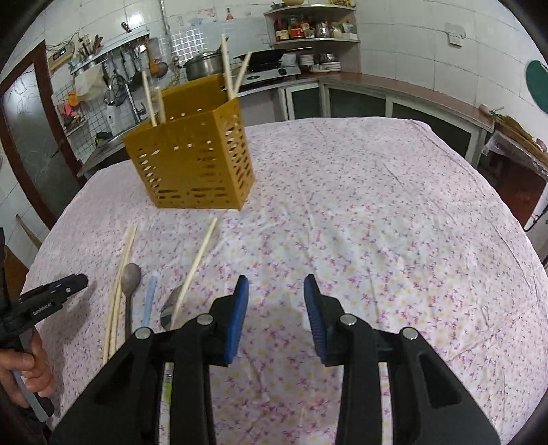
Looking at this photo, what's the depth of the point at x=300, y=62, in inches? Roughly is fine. Roughly 56 in
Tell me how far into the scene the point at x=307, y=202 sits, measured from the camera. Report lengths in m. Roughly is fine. Roughly 0.26 m
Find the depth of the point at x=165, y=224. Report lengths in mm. Roughly 265 mm
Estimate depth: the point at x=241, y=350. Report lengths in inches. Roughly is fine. Roughly 6 in
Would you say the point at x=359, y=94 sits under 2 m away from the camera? Yes
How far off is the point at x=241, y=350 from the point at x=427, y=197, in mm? Roughly 285 mm
